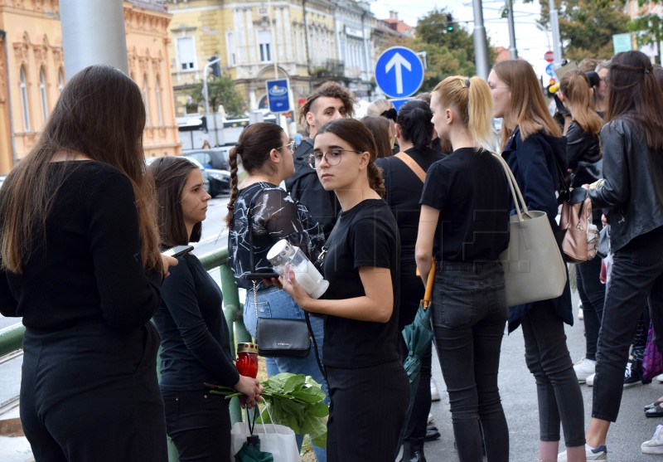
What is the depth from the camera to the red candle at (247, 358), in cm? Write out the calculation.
Opposite edges: (247, 342), (247, 377)
Physical size across the line of sight ≈ 15.7 cm
Apparent size = 377 - 342 = 35 px
Focal length ≈ 950 px
Distance from the camera = focal length × physical size / apparent size = 950 × 15.7 / 35 = 426.1 cm
